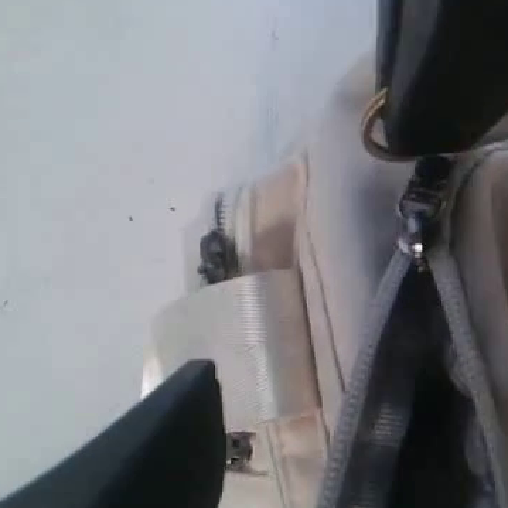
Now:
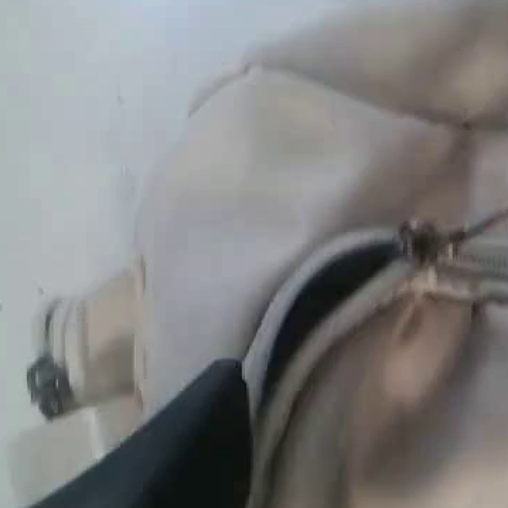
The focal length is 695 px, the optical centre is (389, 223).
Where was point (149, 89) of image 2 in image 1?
[299, 30]
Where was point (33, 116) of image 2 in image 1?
[181, 44]
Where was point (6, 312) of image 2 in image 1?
[135, 234]
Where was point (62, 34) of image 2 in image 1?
out of view
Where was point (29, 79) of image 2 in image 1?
[181, 7]
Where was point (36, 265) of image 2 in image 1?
[169, 191]
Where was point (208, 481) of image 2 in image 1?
on the gripper
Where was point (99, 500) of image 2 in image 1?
on the gripper
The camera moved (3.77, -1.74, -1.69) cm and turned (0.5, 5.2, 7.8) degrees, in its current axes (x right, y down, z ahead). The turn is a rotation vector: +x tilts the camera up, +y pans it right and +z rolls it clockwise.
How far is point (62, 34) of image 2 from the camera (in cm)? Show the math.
In image 1: out of view, so can't triangulate
Estimated depth ≈ 42.0 cm
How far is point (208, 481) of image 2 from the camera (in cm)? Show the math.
In image 1: it moves with the camera, so can't triangulate
Estimated depth ≈ 9.6 cm
